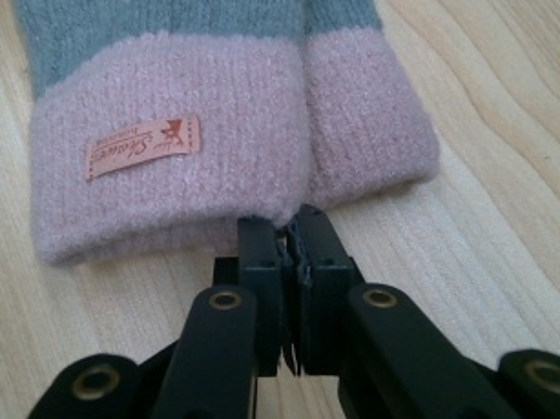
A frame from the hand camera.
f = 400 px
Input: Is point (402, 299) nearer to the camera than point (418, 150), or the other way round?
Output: point (402, 299)
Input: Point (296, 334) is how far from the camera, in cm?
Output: 8.0
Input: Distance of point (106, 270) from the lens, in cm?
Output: 12.0
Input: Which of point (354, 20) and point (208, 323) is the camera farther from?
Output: point (354, 20)
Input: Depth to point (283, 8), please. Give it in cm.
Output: 10.3
